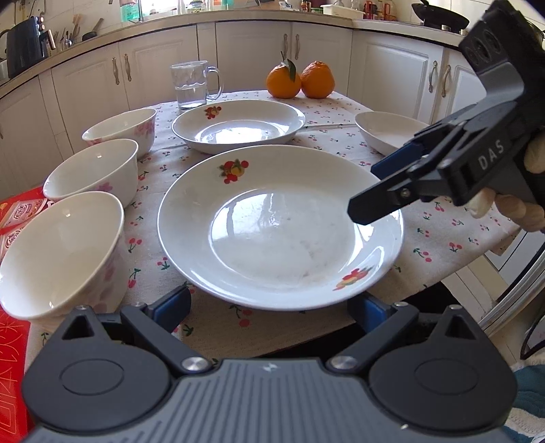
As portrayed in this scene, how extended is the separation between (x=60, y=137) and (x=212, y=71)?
1.091 meters

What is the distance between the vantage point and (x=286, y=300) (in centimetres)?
13.3

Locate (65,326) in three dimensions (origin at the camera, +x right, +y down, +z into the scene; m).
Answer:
(-0.073, 0.035, 0.064)

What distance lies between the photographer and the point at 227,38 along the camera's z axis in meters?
0.935

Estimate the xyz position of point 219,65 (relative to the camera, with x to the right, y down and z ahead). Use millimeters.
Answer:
(-241, -782, 1022)

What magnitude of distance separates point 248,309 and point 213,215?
89 mm

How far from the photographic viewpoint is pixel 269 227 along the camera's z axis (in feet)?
0.655

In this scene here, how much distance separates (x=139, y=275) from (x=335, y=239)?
0.150 metres

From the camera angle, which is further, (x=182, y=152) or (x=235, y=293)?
(x=182, y=152)

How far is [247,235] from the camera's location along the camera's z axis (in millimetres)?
192

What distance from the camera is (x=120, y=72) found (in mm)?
858

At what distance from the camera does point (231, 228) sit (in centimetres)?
19.8

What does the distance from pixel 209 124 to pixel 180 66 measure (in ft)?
0.661

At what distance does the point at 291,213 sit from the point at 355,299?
0.107 m

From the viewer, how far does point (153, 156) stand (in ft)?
0.989

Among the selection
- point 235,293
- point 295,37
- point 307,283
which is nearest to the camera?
point 235,293

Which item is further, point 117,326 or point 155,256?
point 155,256

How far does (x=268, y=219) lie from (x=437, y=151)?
138 millimetres

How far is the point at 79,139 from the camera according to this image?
0.971 m

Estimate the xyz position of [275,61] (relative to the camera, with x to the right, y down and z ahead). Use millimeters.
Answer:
(28, -848, 1089)

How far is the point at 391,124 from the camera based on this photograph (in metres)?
0.367

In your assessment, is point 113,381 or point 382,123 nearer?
point 113,381

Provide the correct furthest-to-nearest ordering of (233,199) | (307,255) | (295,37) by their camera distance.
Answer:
(295,37), (233,199), (307,255)
